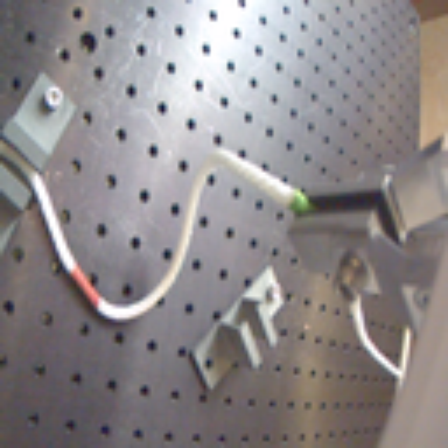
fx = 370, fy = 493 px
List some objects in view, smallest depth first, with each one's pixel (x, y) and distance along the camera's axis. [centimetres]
gray metal bracket: [43, 113]; 19.0 cm
gray metal bracket: [232, 337]; 26.9 cm

